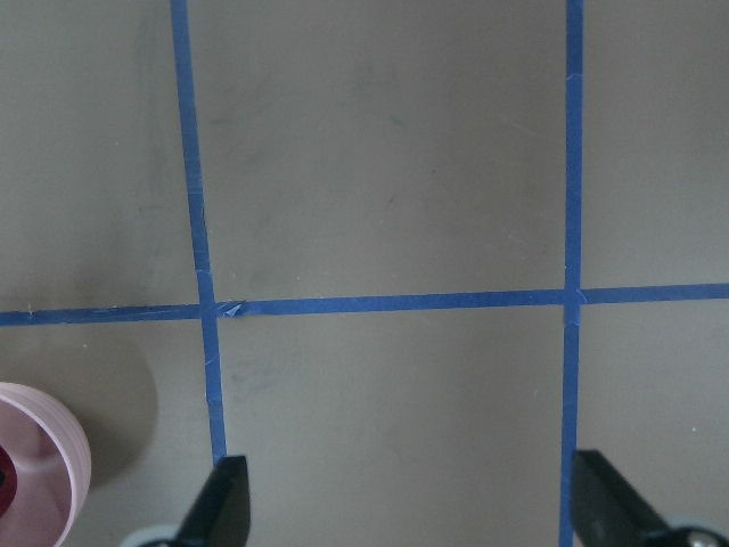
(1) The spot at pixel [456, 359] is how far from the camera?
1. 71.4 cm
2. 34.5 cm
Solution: 2.
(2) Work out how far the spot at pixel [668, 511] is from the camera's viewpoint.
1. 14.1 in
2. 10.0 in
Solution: 1.
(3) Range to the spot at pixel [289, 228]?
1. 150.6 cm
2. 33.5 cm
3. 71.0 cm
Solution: 2.
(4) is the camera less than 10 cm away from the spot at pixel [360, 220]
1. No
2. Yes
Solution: 1.
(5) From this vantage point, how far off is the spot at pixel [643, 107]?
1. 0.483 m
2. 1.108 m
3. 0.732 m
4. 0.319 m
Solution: 4.
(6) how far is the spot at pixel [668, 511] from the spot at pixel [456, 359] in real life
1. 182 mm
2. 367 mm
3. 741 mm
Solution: 1.
